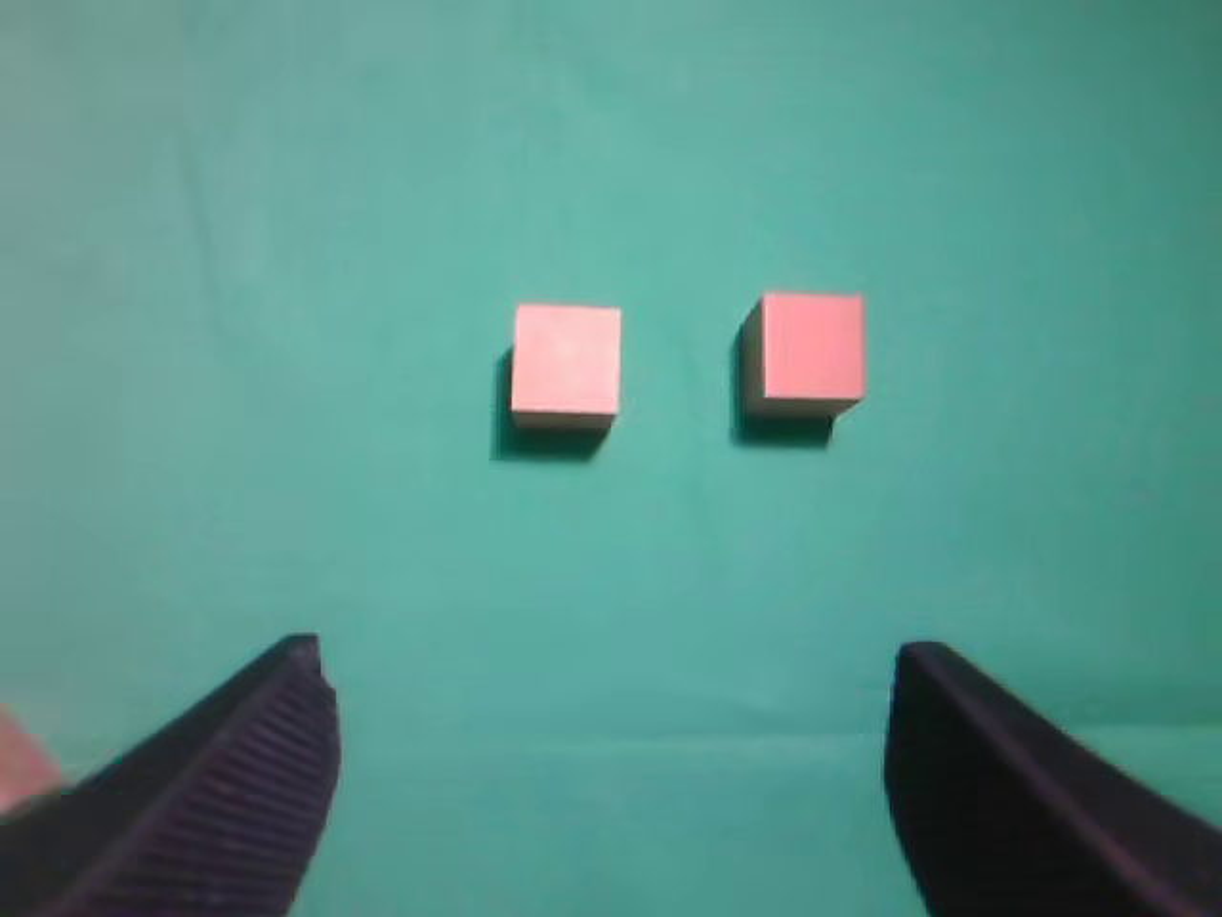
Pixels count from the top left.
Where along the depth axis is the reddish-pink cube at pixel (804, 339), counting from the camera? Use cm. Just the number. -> 27.4
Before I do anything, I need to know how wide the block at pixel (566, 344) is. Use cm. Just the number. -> 3.1
